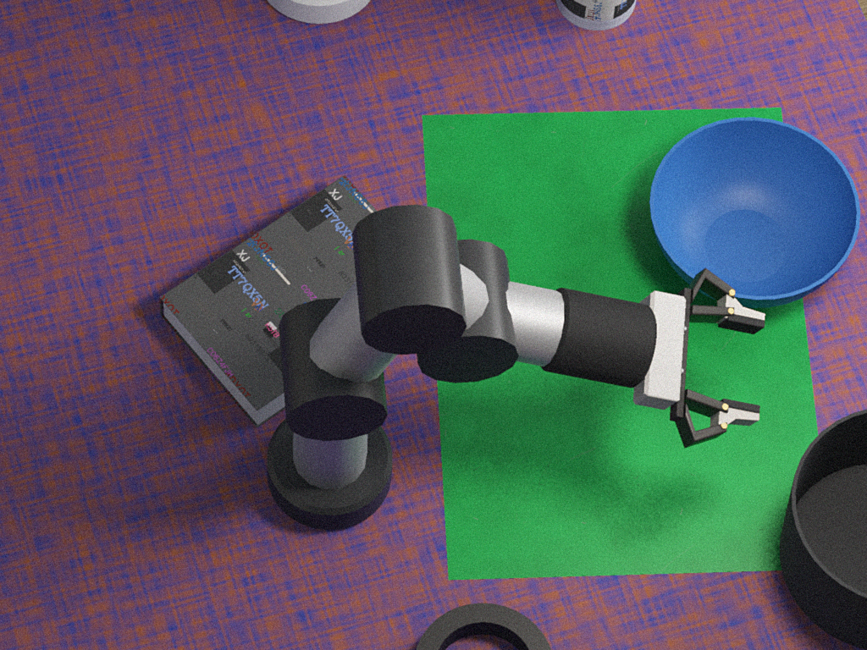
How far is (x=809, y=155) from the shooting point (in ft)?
9.632

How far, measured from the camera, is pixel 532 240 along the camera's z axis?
2.943m

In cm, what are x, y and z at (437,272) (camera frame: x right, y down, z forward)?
(0.3, -3.8, 252.9)

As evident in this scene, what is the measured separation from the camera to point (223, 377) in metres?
2.855

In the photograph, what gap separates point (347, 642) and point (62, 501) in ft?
0.836

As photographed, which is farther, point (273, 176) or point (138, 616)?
point (273, 176)

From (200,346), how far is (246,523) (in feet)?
0.502

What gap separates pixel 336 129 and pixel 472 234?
0.151m

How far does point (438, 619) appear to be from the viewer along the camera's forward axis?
2.752m

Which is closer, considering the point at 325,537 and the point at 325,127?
the point at 325,537

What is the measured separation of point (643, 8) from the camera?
3057 mm

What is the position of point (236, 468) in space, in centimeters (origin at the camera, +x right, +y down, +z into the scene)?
(-15.6, 11.4, 283.3)

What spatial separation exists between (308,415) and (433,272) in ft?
0.604

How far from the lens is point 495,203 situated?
9.706ft

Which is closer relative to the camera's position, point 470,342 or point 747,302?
point 470,342

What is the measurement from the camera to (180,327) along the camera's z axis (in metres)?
2.874

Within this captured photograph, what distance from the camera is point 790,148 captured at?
2.942 m
